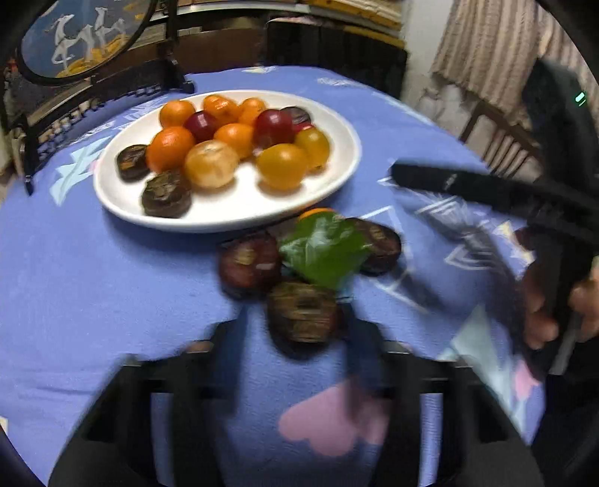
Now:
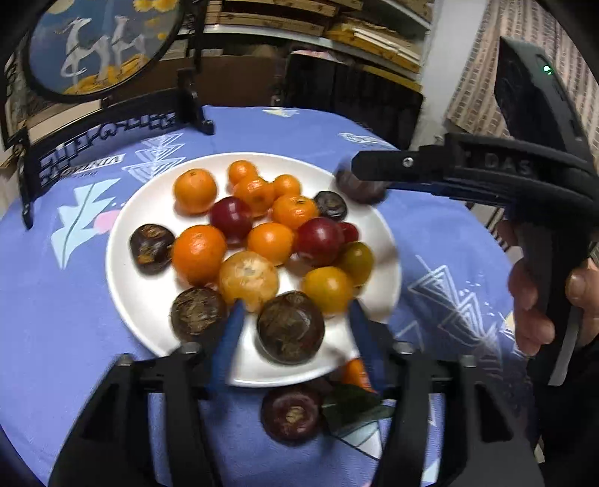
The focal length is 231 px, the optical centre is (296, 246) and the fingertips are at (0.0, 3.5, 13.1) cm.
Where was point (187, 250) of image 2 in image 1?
[158, 142]
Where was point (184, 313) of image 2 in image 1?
[151, 186]
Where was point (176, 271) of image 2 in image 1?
[152, 167]
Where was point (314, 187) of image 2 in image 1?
[280, 105]
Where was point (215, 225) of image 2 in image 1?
[185, 128]
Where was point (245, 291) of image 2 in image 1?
[204, 162]
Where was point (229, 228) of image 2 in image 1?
[198, 132]
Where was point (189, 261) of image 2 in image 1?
[160, 149]
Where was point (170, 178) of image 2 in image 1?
[152, 116]
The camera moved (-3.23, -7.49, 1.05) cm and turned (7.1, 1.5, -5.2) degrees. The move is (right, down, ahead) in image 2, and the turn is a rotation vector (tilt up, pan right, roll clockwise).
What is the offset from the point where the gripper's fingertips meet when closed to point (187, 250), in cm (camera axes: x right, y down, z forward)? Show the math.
In image 1: (158, 142)
Lens distortion: too large to triangulate
Depth by eye ≈ 14.0 cm
Right of the camera ≈ -7.2 cm
Down from the camera ≈ 0.2 cm
Offset = (right, down, depth) − fingertips = (-7.2, 0.2, 14.0) − (0.0, 3.5, 13.1) = (-7.2, -3.3, 0.9) cm
Would closing now pinch that exact spot? no
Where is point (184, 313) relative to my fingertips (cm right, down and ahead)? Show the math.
In image 1: (151, 186)
Lens distortion: too large to triangulate
Depth by eye ≈ 12.5 cm
Right of the camera ≈ -6.9 cm
Down from the camera ≈ 4.1 cm
Offset = (right, down, depth) − fingertips = (-6.9, 4.1, 12.5) − (0.0, 3.5, 13.1) = (-6.9, 0.6, -0.6) cm
Would closing now pinch that exact spot? no
